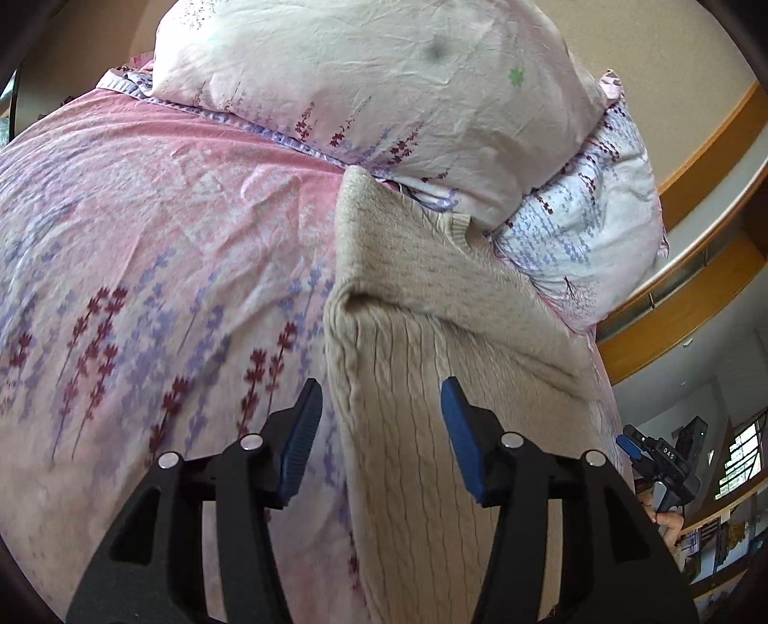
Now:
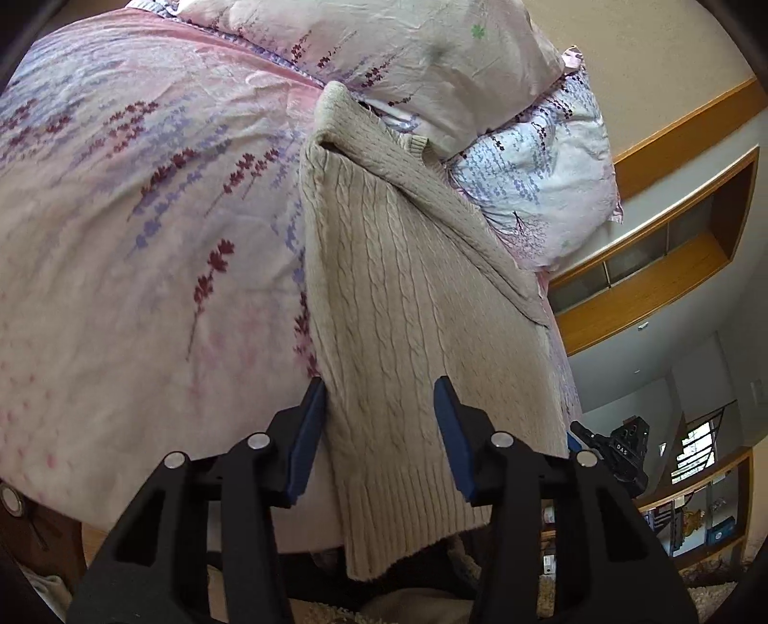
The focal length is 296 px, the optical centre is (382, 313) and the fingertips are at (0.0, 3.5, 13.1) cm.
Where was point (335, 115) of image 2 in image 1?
[361, 231]
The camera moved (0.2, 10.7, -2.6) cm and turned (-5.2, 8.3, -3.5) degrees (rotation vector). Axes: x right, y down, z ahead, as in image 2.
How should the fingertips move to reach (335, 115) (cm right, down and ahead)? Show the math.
Match in image 1: (361, 231)
Lens distortion: too large to triangulate
Depth ≈ 23.7 cm
Right of the camera ≈ -4.5 cm
Down from the camera ≈ -19.2 cm
From the fingertips = (right, down, depth) - fingertips = (-4.5, -19.2, 23.7) - (0.0, 3.5, 13.1) = (-4.5, -22.7, 10.6) cm
Would closing now pinch that exact spot? no
